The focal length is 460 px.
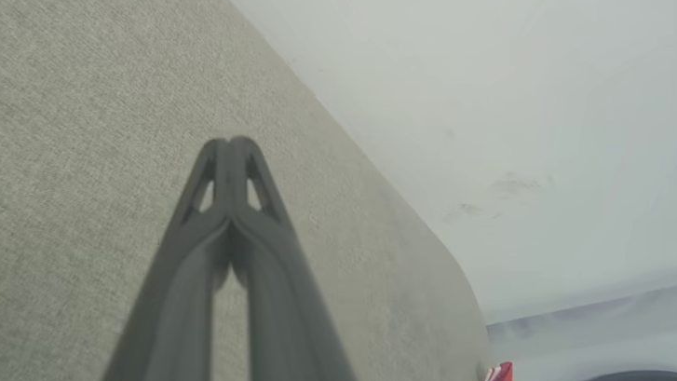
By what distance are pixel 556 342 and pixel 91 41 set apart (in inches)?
50.16

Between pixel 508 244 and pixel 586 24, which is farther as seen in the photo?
pixel 508 244

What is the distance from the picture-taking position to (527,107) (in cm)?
76.1

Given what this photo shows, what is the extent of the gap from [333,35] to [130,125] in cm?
46.1

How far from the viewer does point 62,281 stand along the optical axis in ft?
0.547

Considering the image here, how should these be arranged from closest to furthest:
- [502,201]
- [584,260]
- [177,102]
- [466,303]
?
1. [177,102]
2. [466,303]
3. [502,201]
4. [584,260]

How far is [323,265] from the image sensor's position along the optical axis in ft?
1.107

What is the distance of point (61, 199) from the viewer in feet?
0.572

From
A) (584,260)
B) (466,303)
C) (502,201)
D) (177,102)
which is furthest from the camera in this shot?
(584,260)

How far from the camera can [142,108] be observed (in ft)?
0.762

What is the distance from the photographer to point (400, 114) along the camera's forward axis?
0.752 meters

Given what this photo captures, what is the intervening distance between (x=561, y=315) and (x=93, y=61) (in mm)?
1277

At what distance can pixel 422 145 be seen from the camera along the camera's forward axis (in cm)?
81.2

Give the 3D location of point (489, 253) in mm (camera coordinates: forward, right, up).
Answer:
(1068, 310, -127)

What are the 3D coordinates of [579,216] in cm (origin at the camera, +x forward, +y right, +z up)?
(98.1, 45.3, -4.3)

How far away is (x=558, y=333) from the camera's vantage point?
124.0 centimetres

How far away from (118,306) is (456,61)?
609mm

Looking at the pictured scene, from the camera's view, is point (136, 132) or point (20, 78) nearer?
point (20, 78)

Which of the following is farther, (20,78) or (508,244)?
(508,244)

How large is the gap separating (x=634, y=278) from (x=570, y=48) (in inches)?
27.33

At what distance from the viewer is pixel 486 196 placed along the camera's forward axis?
0.922 m

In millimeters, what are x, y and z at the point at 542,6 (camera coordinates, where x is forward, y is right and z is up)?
(627, 268, 243)

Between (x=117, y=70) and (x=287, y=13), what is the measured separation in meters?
0.413
